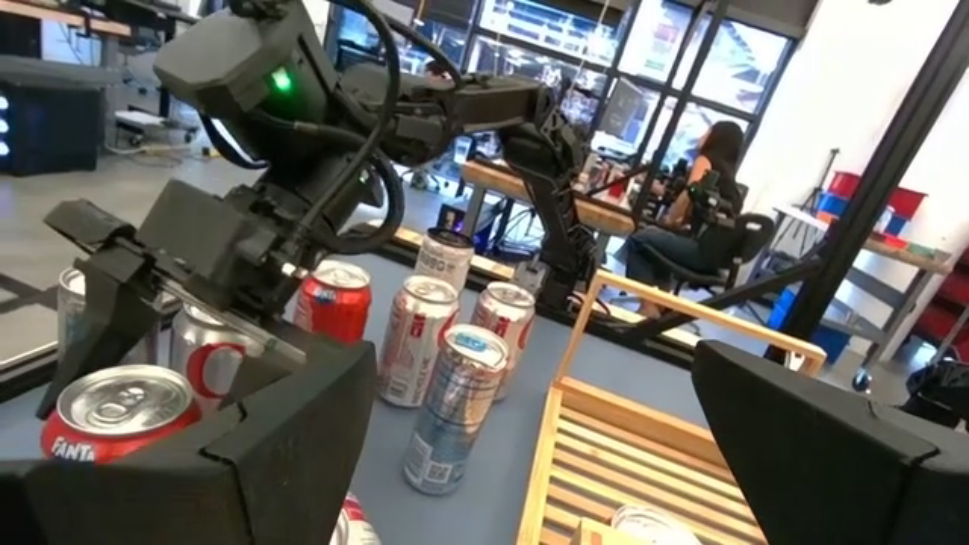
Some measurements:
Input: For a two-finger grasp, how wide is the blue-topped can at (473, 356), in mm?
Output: around 49mm
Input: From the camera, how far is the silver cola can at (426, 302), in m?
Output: around 0.457m
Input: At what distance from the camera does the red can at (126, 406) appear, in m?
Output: around 0.234m
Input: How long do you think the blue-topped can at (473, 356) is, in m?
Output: around 0.139m
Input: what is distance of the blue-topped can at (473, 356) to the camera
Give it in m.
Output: around 0.362m
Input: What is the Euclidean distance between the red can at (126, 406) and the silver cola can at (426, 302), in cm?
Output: around 25.4cm
